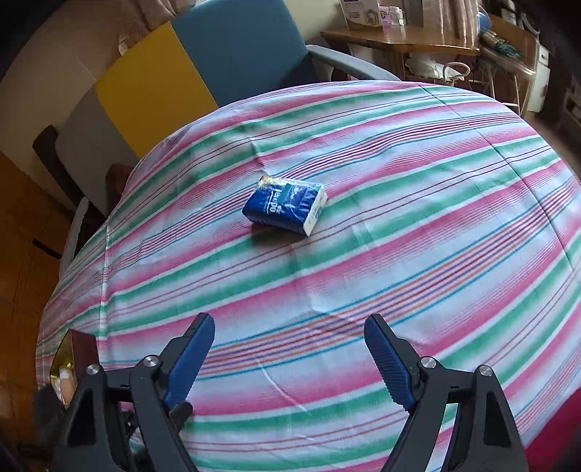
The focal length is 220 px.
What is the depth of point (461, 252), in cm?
16.5
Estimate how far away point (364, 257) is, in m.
0.195
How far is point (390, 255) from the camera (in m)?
0.188
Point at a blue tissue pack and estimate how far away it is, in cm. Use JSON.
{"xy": [289, 203], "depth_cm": 21.2}
